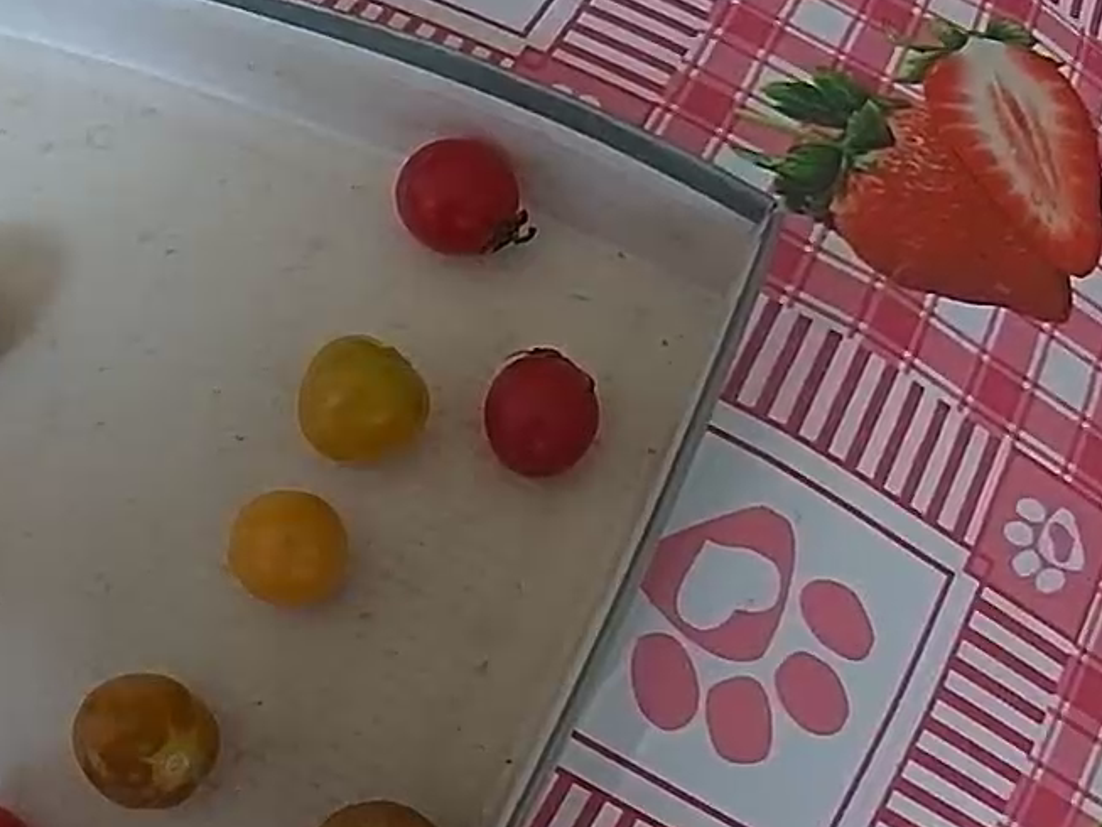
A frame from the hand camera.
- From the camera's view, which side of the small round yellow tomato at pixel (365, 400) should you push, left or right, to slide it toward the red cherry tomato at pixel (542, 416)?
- left
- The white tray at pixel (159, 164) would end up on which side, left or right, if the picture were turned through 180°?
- right
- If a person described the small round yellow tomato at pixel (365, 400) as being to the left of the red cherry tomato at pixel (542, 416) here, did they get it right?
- yes
